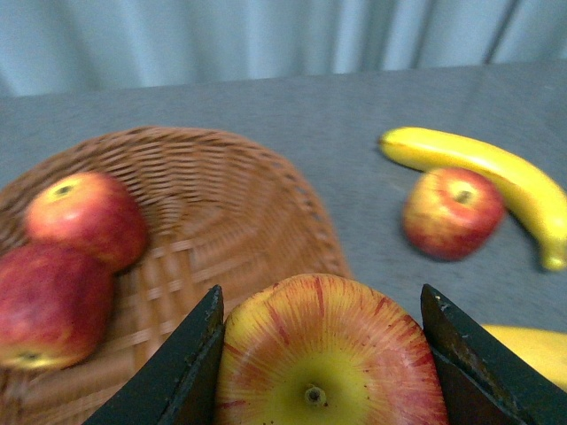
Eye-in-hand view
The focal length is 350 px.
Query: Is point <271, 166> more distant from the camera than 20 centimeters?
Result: Yes
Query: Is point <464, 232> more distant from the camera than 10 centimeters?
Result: Yes
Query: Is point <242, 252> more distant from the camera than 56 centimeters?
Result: No
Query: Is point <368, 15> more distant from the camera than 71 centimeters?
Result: No
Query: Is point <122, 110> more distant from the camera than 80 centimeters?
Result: No
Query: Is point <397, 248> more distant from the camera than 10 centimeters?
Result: Yes
